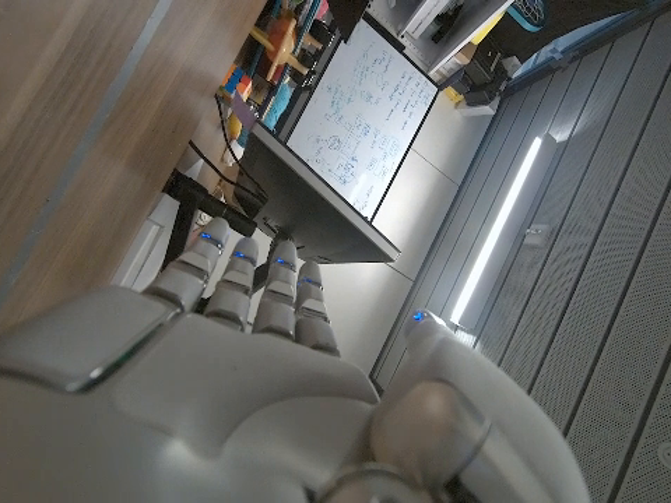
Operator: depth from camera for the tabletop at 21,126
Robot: About 0.2 m
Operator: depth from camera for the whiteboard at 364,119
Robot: About 2.1 m
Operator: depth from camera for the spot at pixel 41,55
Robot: About 0.2 m
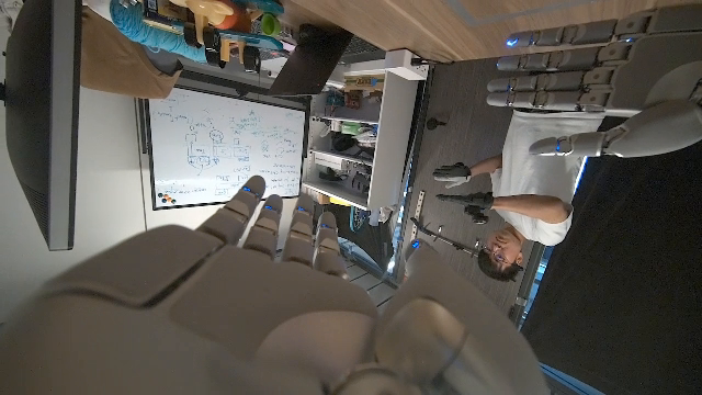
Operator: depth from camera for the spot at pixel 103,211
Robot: About 1.6 m
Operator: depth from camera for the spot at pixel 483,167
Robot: About 1.3 m
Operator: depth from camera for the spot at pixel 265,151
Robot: About 2.0 m
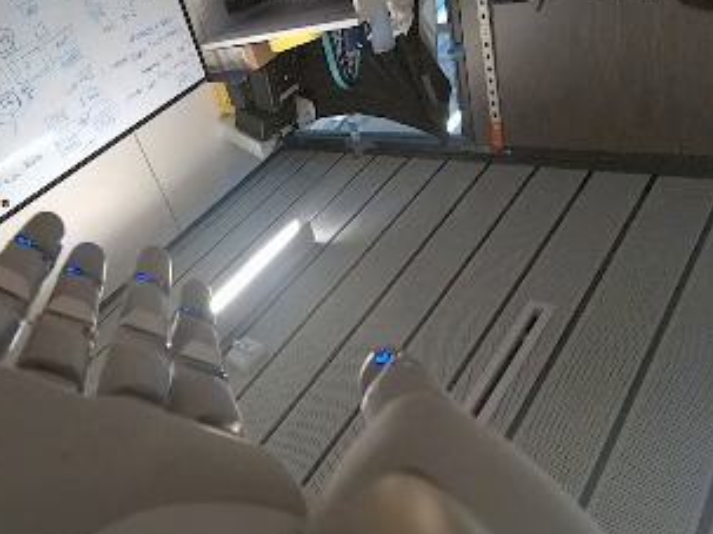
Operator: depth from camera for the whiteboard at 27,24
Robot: About 1.6 m
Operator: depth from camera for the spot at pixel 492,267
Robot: About 1.9 m
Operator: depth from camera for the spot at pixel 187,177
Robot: About 2.5 m
